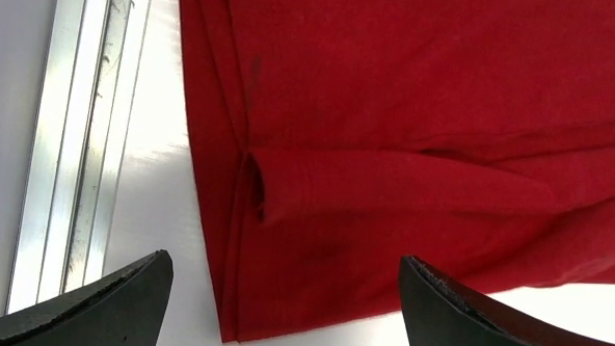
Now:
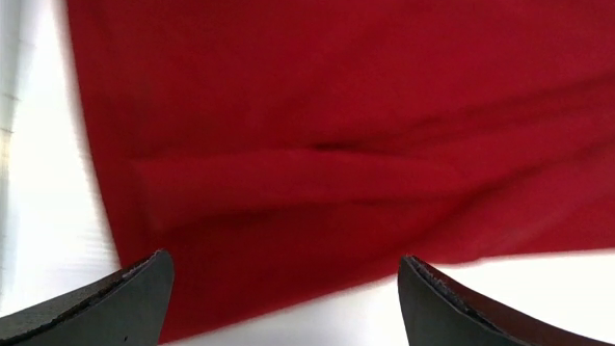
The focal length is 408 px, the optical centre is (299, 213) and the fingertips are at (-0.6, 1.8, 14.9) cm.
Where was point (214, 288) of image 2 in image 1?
[307, 289]
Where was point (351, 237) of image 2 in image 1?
[447, 248]
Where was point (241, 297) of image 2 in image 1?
[333, 301]
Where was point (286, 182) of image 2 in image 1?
[392, 184]
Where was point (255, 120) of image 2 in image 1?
[369, 116]
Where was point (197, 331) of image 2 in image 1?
[282, 332]
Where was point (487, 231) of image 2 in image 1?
[580, 255]
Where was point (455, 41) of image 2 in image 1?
[569, 50]
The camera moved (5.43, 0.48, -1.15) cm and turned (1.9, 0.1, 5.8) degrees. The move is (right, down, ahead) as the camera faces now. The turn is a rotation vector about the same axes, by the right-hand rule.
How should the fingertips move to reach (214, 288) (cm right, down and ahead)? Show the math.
In image 1: (307, 289)
Lens distortion: small
Corrected for the turn = (307, 289) rotated by (-1.9, -0.1, -5.8) degrees = (315, 302)
Disparity in x = 315 − 214 = 101 px
Pixels from centre = 315 − 299 = 16 px
Depth = (focal length × move right − pixels from centre × move ahead) / disparity = (408 × 5.43 − 16 × (-1.15)) / 101 = (2215.44 − (-18.4)) / 101 = 2233.84 / 101 = 22.1 cm
Right of the camera = (x − centre x) × depth / focal length = (214 − 299) × 22.1 / 408 = -4.6 cm
Down from the camera = (y − centre y) × depth / focal length = (288 − 213) × 22.1 / 408 = 4.1 cm
From the fingertips = (right, down, depth) − fingertips = (-4.6, 4.1, 22.1) − (-0.6, 1.8, 14.9) = (-4.0, 2.3, 7.2) cm
If I closed now, would that point be between the fingertips? no
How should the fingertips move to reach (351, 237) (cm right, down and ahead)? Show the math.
In image 1: (447, 248)
Lens distortion: small
Corrected for the turn = (447, 248) rotated by (-1.9, -0.1, -5.8) degrees = (450, 246)
Disparity in x = 450 − 351 = 99 px
Pixels from centre = 450 − 299 = 151 px
Depth = (focal length × move right − pixels from centre × move ahead) / disparity = (408 × 5.43 − 151 × (-1.15)) / 99 = (2215.44 − (-173.65)) / 99 = 2389.09 / 99 = 24.1 cm
Right of the camera = (x − centre x) × depth / focal length = (351 − 299) × 24.1 / 408 = 3.1 cm
Down from the camera = (y − centre y) × depth / focal length = (237 − 213) × 24.1 / 408 = 1.4 cm
From the fingertips = (right, down, depth) − fingertips = (3.1, 1.4, 24.1) − (-0.6, 1.8, 14.9) = (3.7, -0.4, 9.2) cm
If I closed now, would that point be between the fingertips? no
